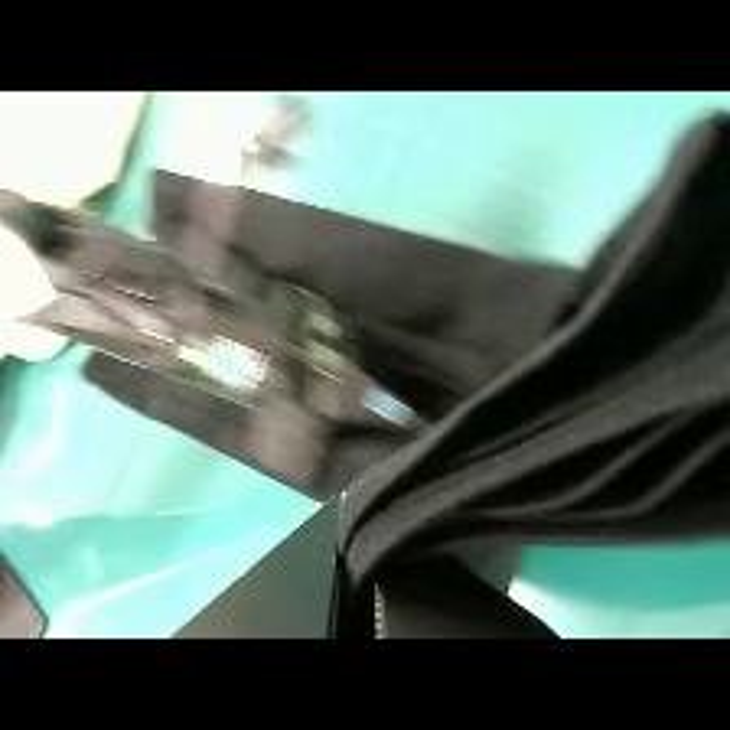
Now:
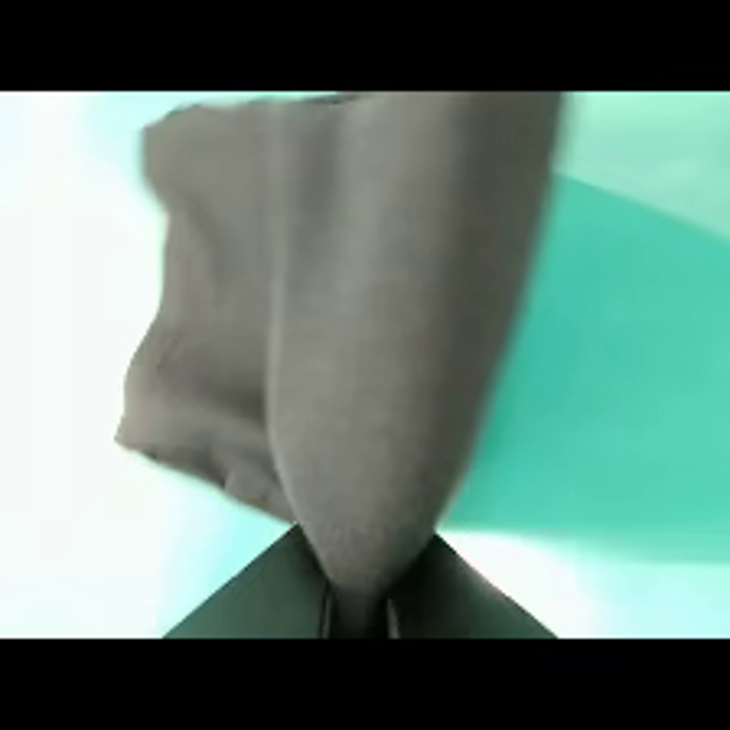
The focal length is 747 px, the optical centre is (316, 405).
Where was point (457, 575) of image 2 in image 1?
on the gripper
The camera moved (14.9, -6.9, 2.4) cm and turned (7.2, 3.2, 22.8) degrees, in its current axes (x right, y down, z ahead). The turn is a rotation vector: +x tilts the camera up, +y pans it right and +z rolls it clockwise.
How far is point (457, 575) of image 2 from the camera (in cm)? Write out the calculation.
In image 1: it moves with the camera, so can't triangulate
Depth ≈ 12.4 cm
